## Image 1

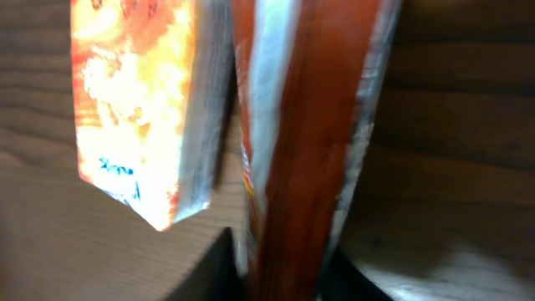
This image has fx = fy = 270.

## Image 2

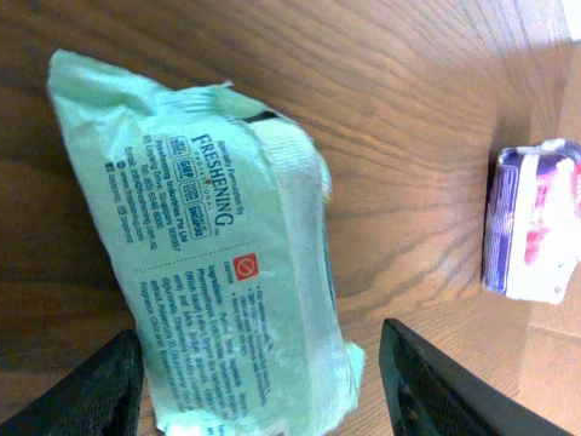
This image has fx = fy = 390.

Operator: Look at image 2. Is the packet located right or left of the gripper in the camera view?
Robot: right
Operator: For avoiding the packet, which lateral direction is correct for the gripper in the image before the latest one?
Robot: right
